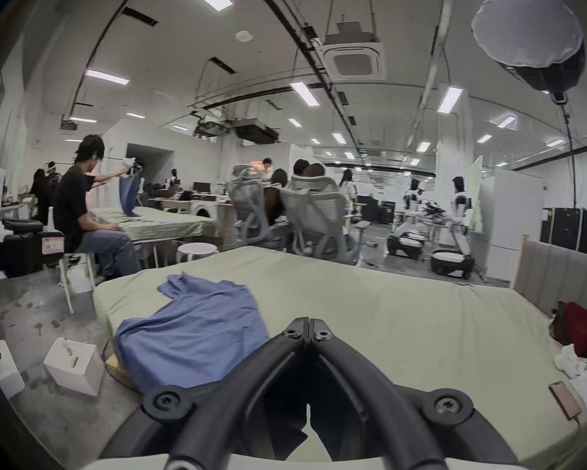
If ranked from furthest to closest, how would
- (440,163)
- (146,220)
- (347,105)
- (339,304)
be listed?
1. (347,105)
2. (440,163)
3. (146,220)
4. (339,304)

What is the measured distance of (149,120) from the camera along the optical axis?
208.43 inches

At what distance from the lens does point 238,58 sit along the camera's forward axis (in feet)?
14.59

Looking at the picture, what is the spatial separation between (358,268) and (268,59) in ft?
20.52

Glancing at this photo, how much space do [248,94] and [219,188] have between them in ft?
11.62

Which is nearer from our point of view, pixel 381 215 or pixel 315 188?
pixel 315 188

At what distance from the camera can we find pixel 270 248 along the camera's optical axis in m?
1.92

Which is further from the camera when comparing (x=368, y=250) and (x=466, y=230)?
(x=368, y=250)

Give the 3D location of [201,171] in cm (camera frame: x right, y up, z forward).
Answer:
(-352.8, 237.9, 702.6)

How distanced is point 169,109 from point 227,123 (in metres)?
2.54

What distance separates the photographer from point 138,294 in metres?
0.61

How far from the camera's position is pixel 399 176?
23.430 ft

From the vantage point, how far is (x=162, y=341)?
0.41m

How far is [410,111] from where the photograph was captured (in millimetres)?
5543

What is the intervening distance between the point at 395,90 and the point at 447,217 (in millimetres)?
5293

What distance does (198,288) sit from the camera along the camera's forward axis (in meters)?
0.71

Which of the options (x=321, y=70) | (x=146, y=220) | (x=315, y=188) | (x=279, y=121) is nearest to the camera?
(x=315, y=188)

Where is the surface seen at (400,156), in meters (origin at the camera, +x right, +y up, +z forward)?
(4.360, 3.225, 7.131)

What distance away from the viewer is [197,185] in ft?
22.00

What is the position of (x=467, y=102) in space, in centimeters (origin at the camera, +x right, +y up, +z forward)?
(510.0, 400.3, 361.4)

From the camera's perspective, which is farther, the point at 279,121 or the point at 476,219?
the point at 279,121

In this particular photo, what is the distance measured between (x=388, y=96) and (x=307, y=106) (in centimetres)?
300.7

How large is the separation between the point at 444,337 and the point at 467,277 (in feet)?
8.79
